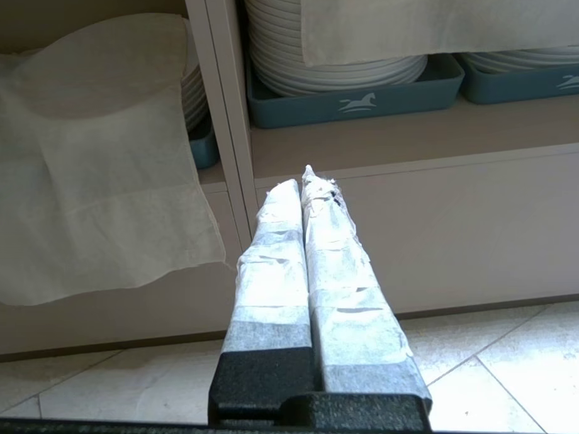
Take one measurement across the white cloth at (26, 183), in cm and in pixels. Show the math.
Actual span: about 33.6 cm
Edges: (3, 54), (47, 301)
Span in pixels = sqrt((47 - 3)^2 + (301 - 54)^2) = 251 px
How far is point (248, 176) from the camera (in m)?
0.438
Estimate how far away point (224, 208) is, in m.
0.471
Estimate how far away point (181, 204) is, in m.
0.454
